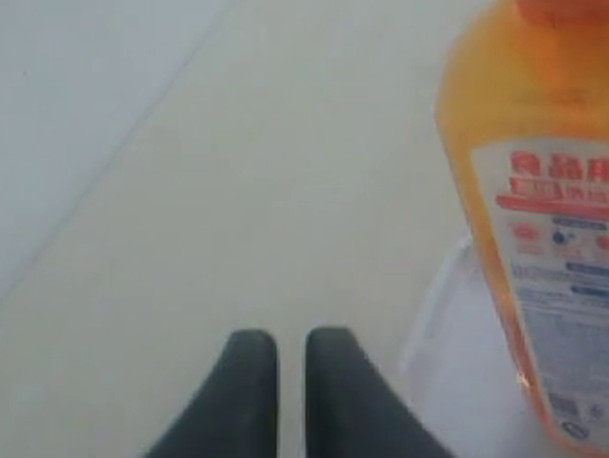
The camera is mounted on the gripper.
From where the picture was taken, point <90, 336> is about 0.557 meters away.
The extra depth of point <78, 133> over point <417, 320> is 0.164 meters.
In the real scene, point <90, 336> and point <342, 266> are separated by 0.167 meters, point to point.
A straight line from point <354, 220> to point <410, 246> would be 0.045 meters long.
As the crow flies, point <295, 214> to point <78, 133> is 0.186 meters.
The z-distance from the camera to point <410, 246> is 0.510 meters.
